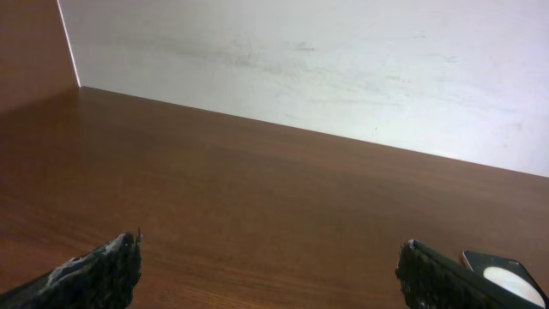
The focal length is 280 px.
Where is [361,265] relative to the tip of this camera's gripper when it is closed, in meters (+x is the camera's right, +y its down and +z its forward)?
(0.100, 0.092, 0.221)

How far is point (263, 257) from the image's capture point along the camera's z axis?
306mm

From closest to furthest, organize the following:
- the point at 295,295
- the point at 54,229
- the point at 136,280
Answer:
the point at 136,280 → the point at 295,295 → the point at 54,229

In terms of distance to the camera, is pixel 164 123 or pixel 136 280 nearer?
pixel 136 280

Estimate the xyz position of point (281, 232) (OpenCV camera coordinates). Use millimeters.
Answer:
(8, 95, 344)

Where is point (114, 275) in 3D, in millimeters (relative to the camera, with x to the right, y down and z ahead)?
(-47, 35, 80)

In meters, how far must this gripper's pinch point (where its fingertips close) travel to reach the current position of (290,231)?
0.260

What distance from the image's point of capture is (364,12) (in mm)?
502

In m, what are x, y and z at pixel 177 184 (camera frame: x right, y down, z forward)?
(-0.139, 0.041, 0.395)

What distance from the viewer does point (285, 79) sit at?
581 millimetres

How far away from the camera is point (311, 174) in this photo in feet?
1.539

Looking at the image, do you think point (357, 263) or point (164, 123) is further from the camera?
point (164, 123)

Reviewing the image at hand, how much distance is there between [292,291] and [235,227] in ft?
0.339

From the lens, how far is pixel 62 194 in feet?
1.136

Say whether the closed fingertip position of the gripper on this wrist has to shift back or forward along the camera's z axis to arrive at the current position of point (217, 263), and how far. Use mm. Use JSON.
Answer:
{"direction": "forward", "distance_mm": 197}

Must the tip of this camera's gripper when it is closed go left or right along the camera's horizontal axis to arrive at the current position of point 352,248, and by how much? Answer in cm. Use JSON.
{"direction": "right", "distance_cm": 9.5}

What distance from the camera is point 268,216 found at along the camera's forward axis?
365mm

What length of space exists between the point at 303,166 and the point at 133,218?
0.277 metres

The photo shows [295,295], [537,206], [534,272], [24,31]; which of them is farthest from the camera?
[24,31]

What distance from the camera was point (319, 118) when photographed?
0.609 meters

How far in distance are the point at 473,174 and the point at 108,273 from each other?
651mm

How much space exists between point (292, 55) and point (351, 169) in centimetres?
25.4

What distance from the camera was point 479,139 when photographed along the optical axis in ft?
1.883

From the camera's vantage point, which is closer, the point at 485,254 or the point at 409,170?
the point at 485,254

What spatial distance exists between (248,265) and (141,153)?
27.5cm

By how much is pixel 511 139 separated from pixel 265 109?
1.684ft

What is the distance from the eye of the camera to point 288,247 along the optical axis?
1.065 ft
